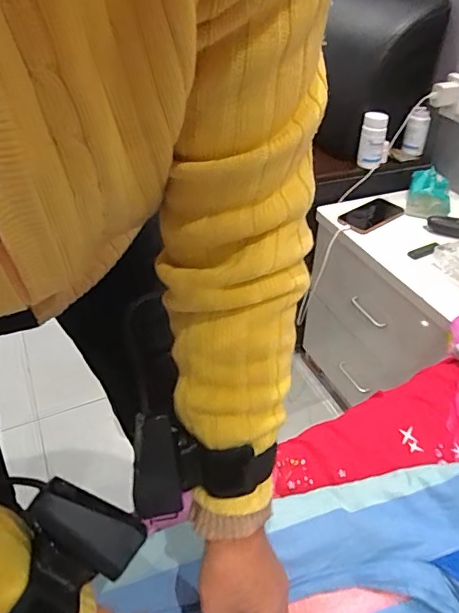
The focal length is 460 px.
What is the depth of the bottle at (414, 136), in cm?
109.3
